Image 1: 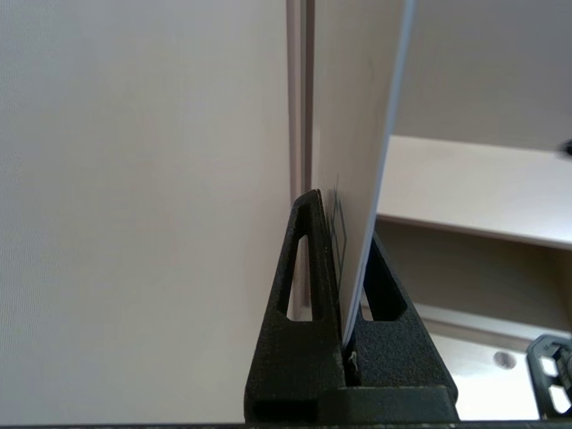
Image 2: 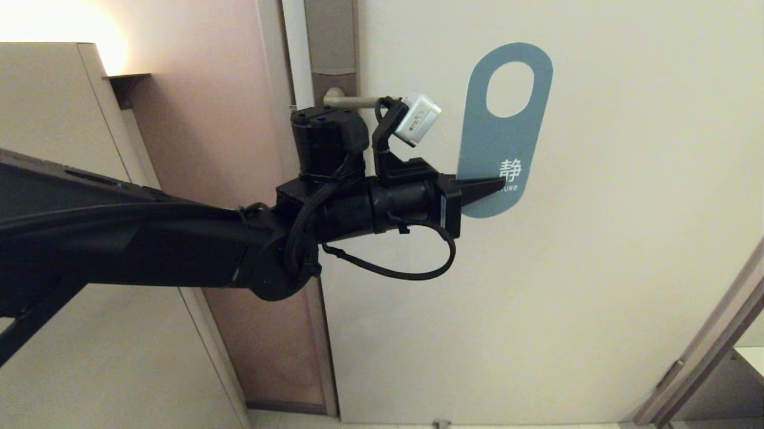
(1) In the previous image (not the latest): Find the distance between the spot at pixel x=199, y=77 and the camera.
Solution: I'd estimate 44.5 cm.
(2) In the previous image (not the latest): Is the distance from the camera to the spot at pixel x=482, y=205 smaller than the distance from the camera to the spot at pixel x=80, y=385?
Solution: No.
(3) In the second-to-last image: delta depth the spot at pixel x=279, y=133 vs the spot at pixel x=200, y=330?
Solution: I'd say 24.3 cm.
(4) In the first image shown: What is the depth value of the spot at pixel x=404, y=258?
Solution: 127.0 cm.
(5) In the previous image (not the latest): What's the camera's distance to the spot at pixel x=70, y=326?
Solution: Around 29.9 cm.
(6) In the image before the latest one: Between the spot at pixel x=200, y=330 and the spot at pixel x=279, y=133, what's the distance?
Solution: About 41.4 cm.
